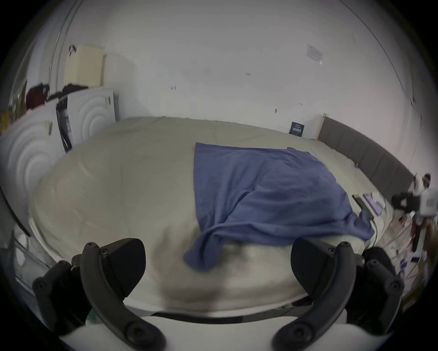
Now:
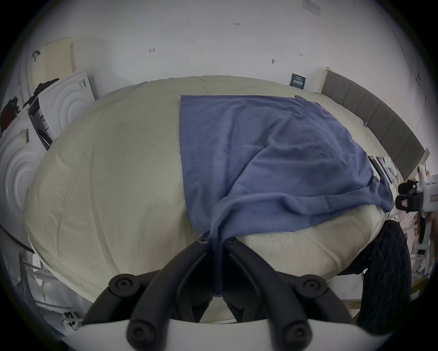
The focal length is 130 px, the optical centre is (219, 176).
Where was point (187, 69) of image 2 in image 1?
[201, 112]
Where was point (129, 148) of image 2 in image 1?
[158, 176]
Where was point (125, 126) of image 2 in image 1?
[152, 158]
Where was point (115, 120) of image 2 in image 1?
[142, 149]
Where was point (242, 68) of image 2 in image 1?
[248, 116]
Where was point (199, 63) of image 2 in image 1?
[211, 108]
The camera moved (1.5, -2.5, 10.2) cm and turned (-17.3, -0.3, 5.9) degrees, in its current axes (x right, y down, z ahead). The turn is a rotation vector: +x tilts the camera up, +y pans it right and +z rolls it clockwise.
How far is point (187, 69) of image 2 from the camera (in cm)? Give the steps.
In image 1: (201, 112)
Lens distortion: too large to triangulate
Depth ≈ 77.3 cm
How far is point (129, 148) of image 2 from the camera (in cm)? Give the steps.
In image 1: (158, 176)
Lens distortion: too large to triangulate
Depth ≈ 22.5 cm
